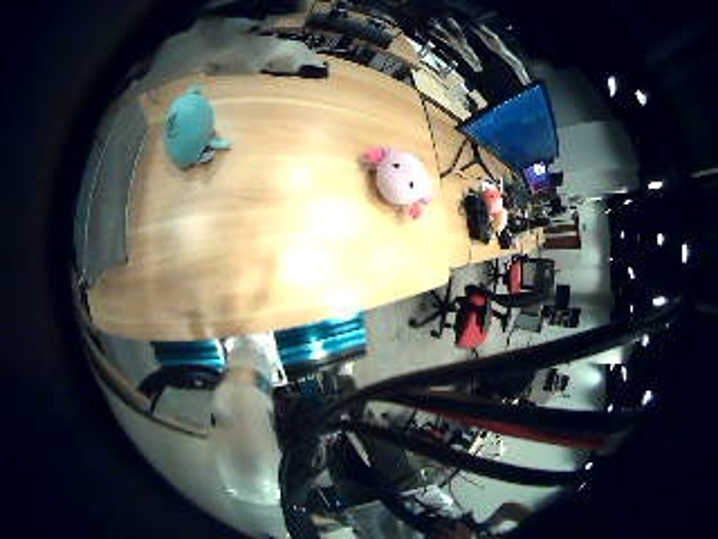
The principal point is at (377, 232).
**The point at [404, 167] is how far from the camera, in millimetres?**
321 millimetres.

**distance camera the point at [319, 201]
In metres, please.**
0.317 metres.

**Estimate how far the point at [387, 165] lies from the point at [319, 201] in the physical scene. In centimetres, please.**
15.6 centimetres.

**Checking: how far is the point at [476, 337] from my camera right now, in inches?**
43.7 inches.

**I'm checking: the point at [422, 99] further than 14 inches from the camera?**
Yes.

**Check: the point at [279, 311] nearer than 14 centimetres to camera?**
No.

